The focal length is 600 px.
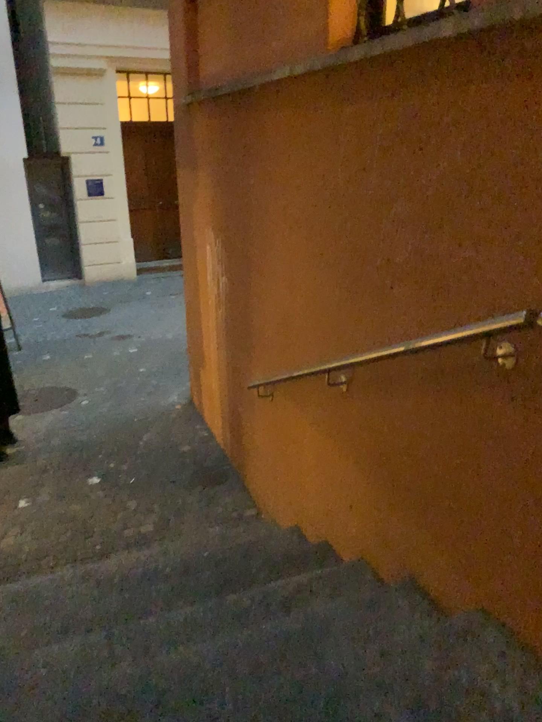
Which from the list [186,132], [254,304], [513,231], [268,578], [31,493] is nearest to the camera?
[513,231]

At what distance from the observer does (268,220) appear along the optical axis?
117 inches

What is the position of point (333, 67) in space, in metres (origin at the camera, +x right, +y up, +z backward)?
(0.23, 1.04, -2.17)

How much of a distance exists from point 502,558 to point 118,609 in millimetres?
1531

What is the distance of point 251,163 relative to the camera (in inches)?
123

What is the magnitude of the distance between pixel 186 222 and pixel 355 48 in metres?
2.79

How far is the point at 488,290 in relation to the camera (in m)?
1.54

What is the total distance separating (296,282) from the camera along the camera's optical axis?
9.01 ft

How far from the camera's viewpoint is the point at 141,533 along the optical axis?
358cm

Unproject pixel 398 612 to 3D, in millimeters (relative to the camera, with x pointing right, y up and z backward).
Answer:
(394, -797, -1839)

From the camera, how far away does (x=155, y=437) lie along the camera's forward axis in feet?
15.6

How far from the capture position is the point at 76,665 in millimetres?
1904

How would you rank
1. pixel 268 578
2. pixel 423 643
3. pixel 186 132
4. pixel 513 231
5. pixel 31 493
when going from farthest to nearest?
pixel 186 132, pixel 31 493, pixel 268 578, pixel 423 643, pixel 513 231

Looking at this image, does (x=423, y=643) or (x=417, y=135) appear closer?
(x=423, y=643)

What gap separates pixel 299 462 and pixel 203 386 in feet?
6.68

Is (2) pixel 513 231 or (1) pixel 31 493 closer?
(2) pixel 513 231

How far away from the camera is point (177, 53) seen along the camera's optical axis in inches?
173

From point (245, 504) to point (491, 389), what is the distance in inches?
100

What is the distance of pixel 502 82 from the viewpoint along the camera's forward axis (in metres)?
1.40

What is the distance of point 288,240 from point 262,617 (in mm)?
1610

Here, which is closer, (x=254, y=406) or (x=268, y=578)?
(x=268, y=578)

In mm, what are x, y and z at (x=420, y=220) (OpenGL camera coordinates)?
(448, 396, -1776)

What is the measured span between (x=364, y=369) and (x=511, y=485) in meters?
0.82
